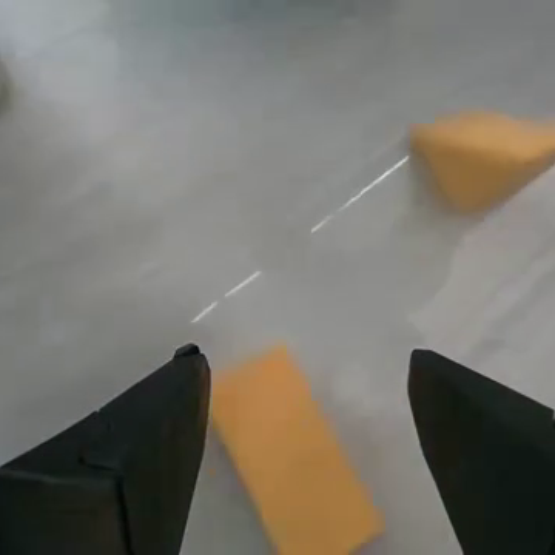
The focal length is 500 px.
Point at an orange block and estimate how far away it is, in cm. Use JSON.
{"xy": [309, 492], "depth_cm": 14.8}
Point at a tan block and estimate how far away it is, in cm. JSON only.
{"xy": [486, 151], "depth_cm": 19.3}
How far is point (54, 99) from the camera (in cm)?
19.5
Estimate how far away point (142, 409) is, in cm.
7.4
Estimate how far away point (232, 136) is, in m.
0.20
